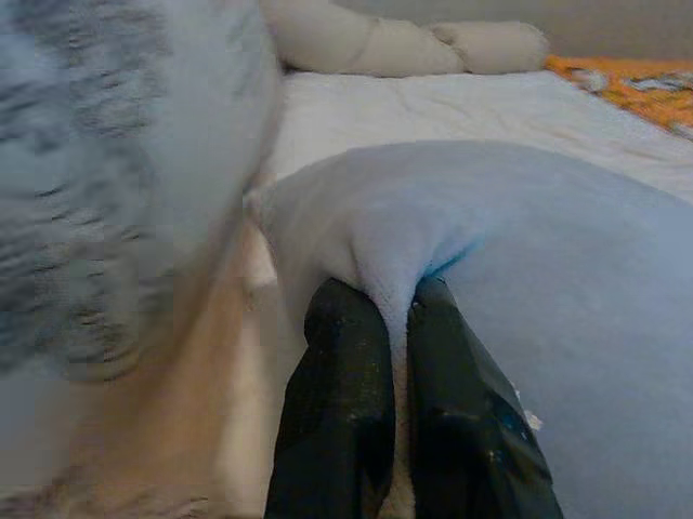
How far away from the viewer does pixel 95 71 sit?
251 mm

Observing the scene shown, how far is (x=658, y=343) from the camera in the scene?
0.343 feet

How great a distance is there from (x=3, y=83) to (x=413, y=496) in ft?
0.76

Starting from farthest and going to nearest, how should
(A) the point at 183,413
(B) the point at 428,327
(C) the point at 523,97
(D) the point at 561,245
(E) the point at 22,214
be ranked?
(C) the point at 523,97, (A) the point at 183,413, (E) the point at 22,214, (D) the point at 561,245, (B) the point at 428,327

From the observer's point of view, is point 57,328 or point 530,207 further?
point 57,328

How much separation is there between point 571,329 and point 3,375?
20.4 centimetres

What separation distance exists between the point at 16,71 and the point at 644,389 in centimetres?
26.3

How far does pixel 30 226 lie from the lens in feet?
0.61

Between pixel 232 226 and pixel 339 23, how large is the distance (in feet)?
2.44

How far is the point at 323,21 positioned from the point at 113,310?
91.2cm

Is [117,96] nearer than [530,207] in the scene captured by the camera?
No

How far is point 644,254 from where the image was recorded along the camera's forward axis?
5.38 inches

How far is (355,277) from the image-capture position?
81mm

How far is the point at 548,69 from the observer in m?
1.11

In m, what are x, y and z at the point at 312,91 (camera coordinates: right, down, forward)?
(-0.081, -0.358, 0.920)

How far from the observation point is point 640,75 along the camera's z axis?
104.5 cm

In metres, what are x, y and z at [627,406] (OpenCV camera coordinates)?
(0.056, 0.029, 0.089)

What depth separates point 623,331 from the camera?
0.347 feet

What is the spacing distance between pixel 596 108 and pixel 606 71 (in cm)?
25.2

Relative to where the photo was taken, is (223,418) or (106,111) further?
(223,418)

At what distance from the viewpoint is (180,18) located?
0.38 metres

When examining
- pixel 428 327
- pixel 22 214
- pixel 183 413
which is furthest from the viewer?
pixel 183 413

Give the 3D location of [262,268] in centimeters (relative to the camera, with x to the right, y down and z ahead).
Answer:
(-9.0, 0.7, 44.9)
